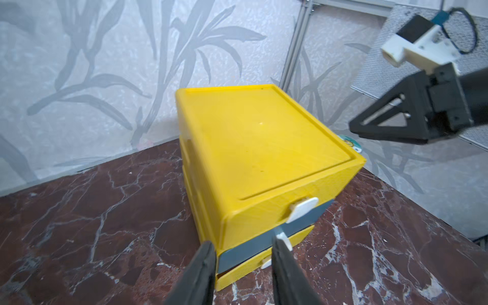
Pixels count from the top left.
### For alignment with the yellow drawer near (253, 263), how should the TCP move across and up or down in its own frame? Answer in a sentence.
In the plane normal to the approach direction, the tool must move to align with the yellow drawer near (253, 263) by 16 mm to the right and 176 mm down.

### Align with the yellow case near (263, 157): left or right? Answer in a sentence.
Compared with the jaws, the yellow case near (263, 157) is off to the right.

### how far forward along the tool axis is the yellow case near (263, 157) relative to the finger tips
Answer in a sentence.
Only counting the approach direction, the yellow case near (263, 157) is forward of the fingertip plane by 101 mm.

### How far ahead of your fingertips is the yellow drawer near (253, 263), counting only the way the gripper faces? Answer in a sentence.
The forward offset of the yellow drawer near (253, 263) from the gripper's fingertips along the gripper's pointing direction is 101 mm.

